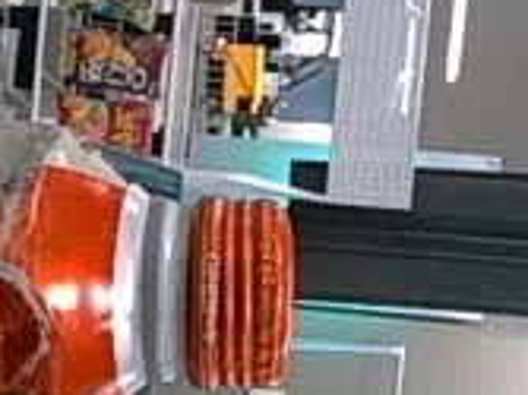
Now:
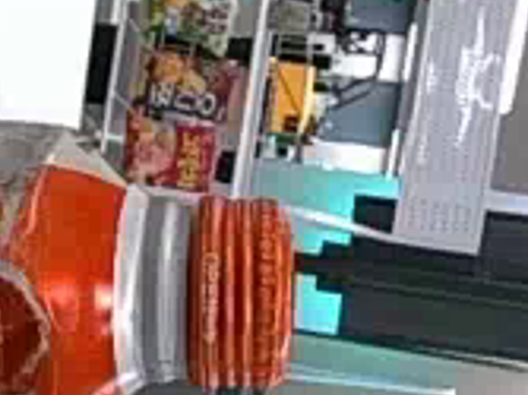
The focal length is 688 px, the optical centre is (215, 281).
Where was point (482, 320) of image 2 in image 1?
[418, 273]
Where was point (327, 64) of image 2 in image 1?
[276, 44]
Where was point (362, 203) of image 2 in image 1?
[298, 167]
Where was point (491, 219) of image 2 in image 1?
[422, 175]
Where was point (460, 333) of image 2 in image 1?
[398, 287]
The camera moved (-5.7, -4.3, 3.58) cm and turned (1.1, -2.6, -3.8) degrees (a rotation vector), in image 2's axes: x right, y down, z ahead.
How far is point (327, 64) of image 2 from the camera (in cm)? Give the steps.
Match in image 1: (276, 44)
Lens distortion: small
Corrected for the turn = (276, 44) rotated by (-1.1, 2.6, 3.8) degrees = (322, 63)
Parallax in x = 322 - 327 = -5 px, too small to triangulate
Depth by eye ≈ 860.4 cm
